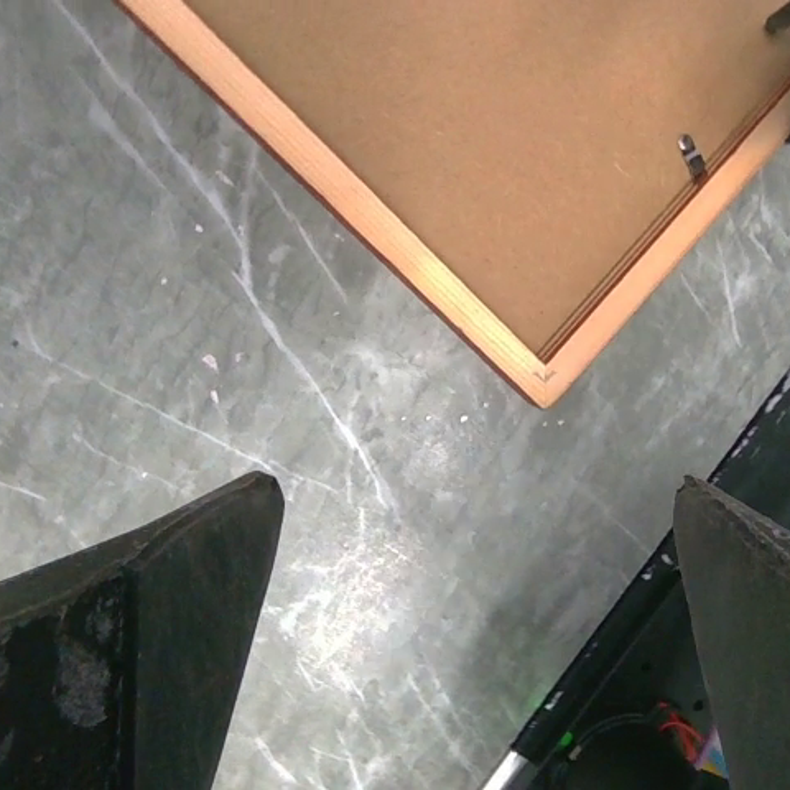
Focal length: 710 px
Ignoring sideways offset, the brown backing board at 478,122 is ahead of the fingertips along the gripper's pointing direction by 17.8 centimetres.
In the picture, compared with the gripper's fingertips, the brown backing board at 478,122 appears higher.
